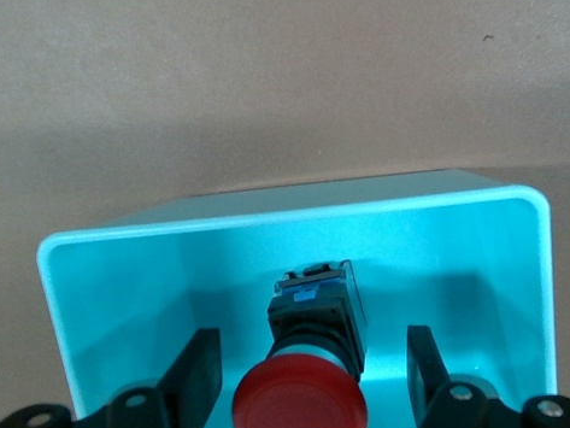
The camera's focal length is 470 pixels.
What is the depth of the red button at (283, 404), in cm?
12.8
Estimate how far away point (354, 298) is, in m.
0.19
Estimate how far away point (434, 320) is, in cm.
20.2
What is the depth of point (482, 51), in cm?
18.3
